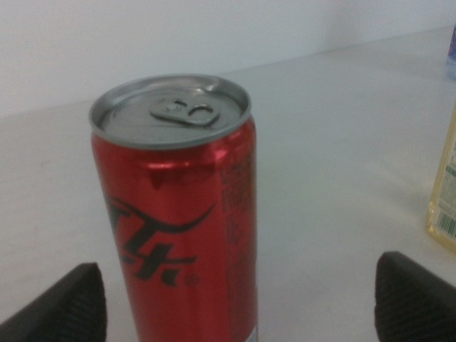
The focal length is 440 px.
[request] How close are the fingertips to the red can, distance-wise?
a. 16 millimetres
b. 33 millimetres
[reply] b
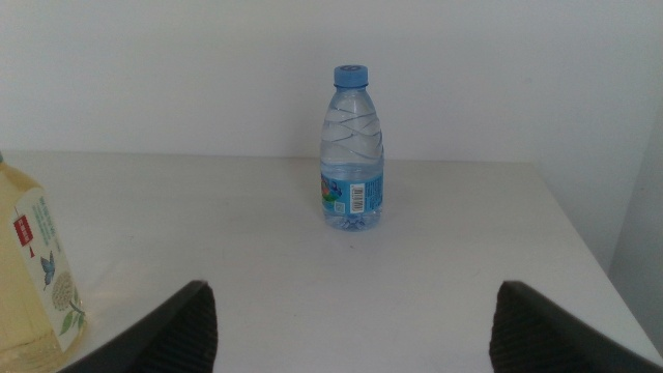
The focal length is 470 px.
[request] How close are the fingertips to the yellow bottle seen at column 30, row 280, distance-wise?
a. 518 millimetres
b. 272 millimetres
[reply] b
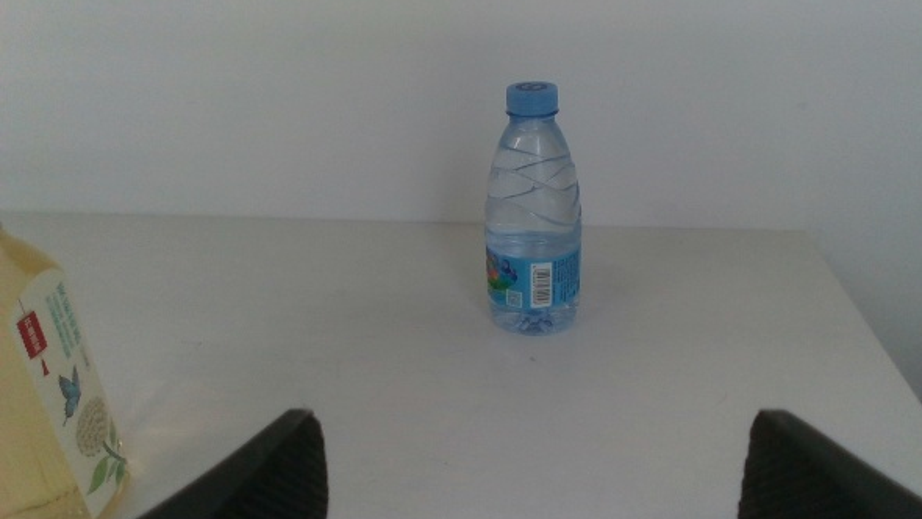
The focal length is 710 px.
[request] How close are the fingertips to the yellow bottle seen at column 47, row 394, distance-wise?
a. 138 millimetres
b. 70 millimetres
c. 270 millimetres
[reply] c
